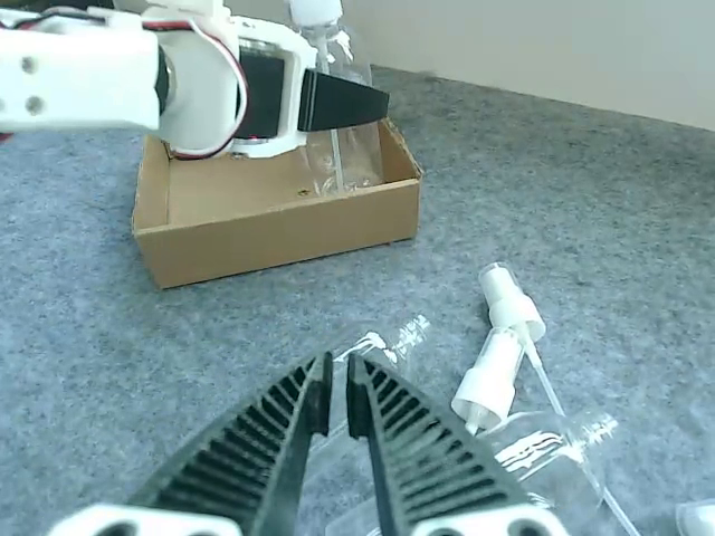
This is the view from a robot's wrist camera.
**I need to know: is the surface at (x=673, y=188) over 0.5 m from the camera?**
no

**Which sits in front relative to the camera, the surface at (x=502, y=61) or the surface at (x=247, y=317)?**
surface at (x=247, y=317)

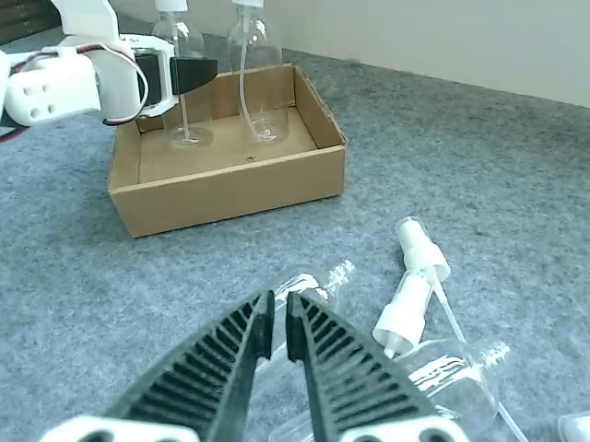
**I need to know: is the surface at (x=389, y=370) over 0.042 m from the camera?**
yes

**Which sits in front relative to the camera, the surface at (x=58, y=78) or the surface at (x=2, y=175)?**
surface at (x=58, y=78)

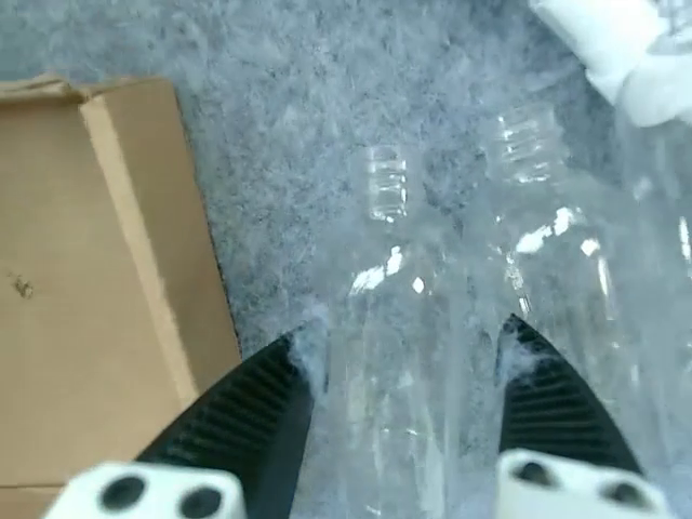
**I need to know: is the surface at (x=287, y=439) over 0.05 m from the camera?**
yes

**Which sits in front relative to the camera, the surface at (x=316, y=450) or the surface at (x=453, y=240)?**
surface at (x=453, y=240)

